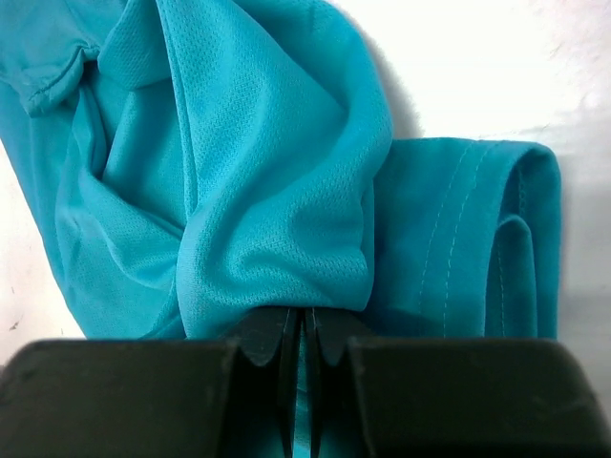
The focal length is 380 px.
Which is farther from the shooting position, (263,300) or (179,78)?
(179,78)

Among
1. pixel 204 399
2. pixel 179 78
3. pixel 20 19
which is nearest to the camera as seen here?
pixel 204 399

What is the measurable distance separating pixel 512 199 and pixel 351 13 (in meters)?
0.085

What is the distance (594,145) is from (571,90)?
17 millimetres

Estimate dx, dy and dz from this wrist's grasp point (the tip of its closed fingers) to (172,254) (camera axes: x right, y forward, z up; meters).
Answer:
(-0.057, 0.021, 0.007)

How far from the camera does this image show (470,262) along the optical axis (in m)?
0.103

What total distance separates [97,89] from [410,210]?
18.6 cm

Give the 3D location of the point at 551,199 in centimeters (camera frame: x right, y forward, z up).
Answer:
(6.9, 10.3, 0.8)

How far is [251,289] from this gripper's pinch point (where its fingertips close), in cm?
5.2

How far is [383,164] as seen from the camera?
0.124 meters

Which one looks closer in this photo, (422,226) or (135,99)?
(422,226)

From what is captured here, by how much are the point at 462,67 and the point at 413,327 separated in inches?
3.21

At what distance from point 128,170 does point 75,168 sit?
0.153 feet

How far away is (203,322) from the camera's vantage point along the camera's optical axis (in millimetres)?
101

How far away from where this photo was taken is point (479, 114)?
115 millimetres

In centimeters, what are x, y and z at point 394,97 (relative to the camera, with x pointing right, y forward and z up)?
(3.1, 12.8, 4.4)

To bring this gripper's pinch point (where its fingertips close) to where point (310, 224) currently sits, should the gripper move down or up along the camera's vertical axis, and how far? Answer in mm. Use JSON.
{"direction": "up", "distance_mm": 20}

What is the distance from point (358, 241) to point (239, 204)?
0.036 metres

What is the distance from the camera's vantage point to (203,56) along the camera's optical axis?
12.4 centimetres

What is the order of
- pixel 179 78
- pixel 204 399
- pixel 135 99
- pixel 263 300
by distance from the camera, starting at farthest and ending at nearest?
1. pixel 135 99
2. pixel 179 78
3. pixel 263 300
4. pixel 204 399

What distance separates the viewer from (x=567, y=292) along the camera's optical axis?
0.351 feet

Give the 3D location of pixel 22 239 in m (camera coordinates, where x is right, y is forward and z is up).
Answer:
(-0.210, 0.277, -0.009)

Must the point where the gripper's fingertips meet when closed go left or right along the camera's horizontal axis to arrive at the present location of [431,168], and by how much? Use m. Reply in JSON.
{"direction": "right", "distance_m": 0.042}

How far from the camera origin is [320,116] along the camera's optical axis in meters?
0.122

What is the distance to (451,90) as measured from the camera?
118mm

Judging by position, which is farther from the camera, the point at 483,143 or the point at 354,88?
the point at 354,88

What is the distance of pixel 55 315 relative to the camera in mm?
261
